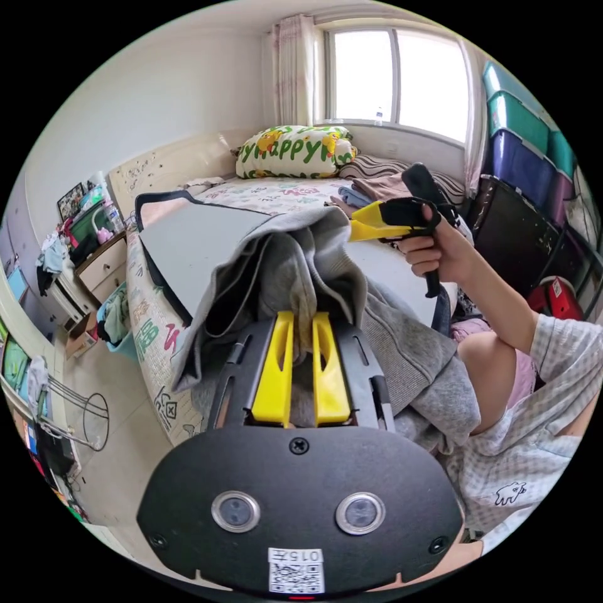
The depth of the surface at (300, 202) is twenty-nine inches.
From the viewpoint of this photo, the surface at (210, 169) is fifty-five inches away.
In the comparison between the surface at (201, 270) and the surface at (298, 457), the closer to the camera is the surface at (298, 457).
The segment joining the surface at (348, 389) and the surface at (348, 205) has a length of twenty-six inches.
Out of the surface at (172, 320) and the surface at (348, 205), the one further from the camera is the surface at (348, 205).
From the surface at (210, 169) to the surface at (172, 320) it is seventy-eight inches.
